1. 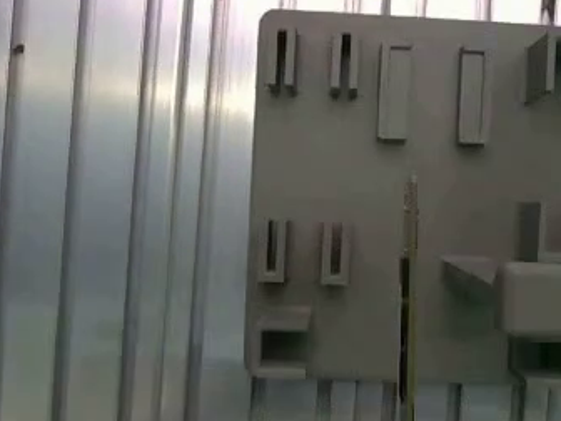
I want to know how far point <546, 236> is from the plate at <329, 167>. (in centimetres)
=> 13.5 cm.
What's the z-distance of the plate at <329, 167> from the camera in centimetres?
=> 38.9 cm.
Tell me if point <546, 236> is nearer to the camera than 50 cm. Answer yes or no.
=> Yes.
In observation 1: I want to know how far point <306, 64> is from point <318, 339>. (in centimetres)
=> 16.3 cm.
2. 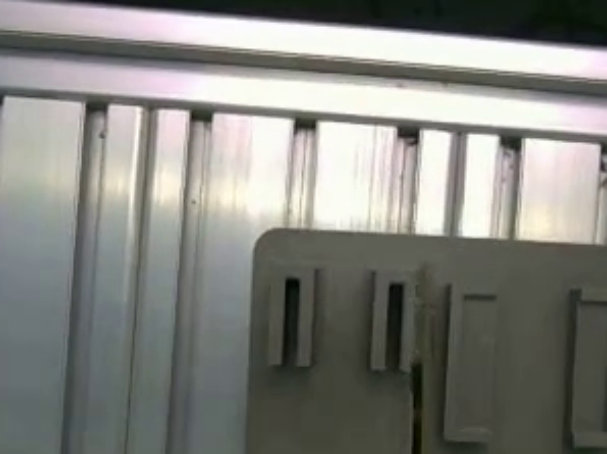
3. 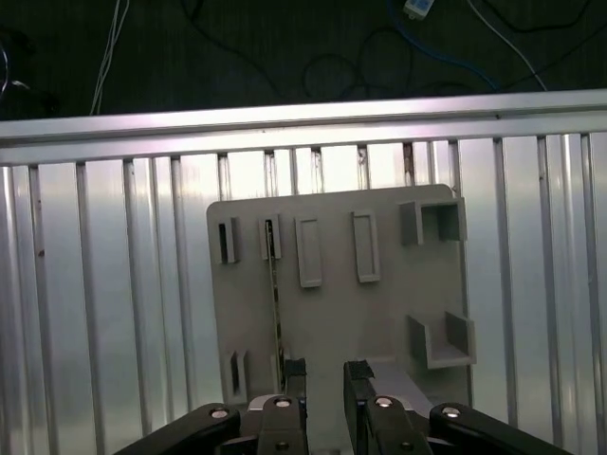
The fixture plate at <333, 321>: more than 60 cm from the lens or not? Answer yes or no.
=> No.
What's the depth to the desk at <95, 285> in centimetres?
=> 31.4 cm.
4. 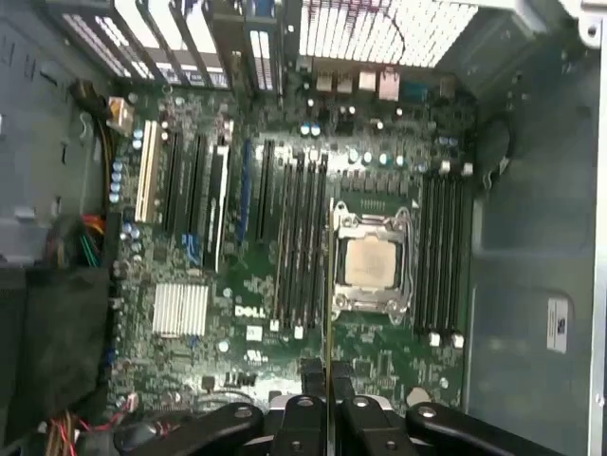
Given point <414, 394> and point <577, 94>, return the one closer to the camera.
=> Point <577, 94>.
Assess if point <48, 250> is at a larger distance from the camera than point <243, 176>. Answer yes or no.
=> No.
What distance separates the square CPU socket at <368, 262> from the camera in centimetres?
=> 32.3 cm.
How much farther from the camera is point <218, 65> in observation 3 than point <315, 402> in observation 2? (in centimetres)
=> 83.2 cm.
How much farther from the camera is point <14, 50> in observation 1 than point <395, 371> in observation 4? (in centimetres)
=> 9.5 cm.
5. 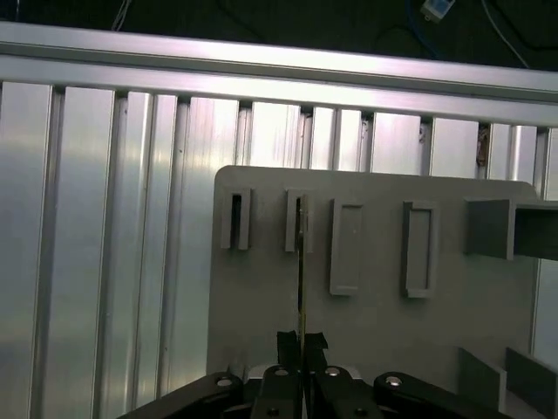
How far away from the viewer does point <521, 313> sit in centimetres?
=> 22.0 cm.
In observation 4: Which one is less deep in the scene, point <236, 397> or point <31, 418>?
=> Point <31, 418>.
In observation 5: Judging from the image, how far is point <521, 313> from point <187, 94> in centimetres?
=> 25.8 cm.
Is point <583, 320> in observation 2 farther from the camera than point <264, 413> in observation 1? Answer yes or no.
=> No.
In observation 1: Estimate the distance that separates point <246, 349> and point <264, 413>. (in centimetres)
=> 4.3 cm.
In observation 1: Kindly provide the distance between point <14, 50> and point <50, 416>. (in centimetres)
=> 22.1 cm.
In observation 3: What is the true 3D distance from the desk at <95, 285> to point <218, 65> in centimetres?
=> 98.5 cm.
